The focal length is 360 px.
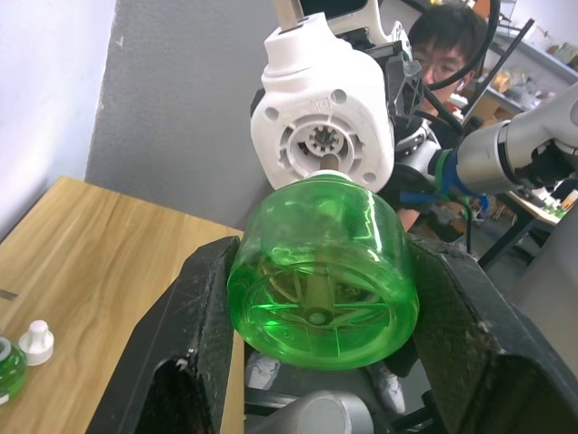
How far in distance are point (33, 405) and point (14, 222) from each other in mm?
243

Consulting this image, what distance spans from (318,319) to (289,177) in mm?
72

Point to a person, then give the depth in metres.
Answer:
(443,53), 0.829 metres

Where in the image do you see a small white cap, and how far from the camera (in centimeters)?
[34,340], 29.9 centimeters

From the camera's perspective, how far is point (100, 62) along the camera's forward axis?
1.924ft

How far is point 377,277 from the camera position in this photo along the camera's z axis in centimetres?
7.4

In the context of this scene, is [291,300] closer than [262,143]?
Yes

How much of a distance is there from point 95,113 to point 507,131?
0.66 m

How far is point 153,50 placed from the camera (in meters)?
0.62

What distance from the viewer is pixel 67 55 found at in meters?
0.45

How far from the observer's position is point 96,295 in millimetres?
389

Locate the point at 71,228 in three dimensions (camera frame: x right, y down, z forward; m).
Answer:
(-0.275, 0.015, 0.450)

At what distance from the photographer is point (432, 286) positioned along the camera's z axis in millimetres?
76

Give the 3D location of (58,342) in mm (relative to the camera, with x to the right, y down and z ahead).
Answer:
(-215, 117, 333)

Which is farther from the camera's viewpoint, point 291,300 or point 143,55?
point 143,55

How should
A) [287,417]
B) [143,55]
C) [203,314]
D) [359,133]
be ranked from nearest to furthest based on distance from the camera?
[203,314] → [359,133] → [287,417] → [143,55]

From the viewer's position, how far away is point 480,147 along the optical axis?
31.4 cm

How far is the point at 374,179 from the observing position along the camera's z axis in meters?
0.14

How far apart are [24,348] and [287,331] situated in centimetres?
32.0
